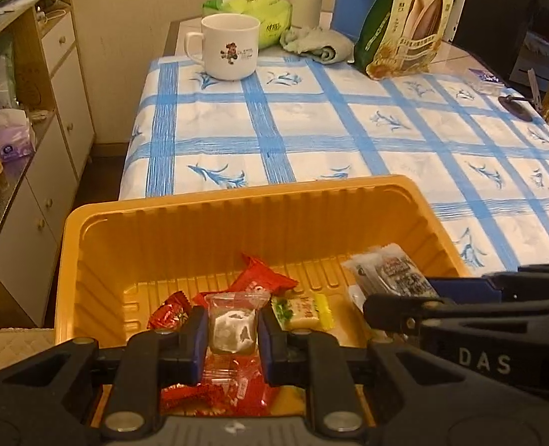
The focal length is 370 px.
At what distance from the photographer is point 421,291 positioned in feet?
0.641

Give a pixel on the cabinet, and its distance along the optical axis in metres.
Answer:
(44,118), 0.911 metres

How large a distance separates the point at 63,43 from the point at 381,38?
3.277 ft

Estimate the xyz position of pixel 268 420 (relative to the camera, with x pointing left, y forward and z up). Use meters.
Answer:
(0.000, 0.061, -0.036)

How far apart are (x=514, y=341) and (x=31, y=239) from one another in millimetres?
1003

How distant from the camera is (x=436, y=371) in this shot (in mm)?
78

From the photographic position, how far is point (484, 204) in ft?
1.322

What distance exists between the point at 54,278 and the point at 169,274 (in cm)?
93.9

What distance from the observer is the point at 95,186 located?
4.237 feet

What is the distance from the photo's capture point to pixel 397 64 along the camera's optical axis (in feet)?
1.910

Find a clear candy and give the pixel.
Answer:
(233,330)

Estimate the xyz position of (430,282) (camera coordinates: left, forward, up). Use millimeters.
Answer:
(-92, 204, -34)

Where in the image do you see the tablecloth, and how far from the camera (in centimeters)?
(343, 128), 46.0 centimeters

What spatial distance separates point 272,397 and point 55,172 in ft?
3.405

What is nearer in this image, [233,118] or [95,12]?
[233,118]

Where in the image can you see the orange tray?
[244,213]

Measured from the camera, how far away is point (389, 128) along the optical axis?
1.567 feet

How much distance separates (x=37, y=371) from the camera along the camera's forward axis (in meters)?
0.070

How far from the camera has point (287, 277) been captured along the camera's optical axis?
11.10 inches

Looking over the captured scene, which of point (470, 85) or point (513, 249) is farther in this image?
point (470, 85)

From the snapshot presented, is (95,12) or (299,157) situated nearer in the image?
(299,157)
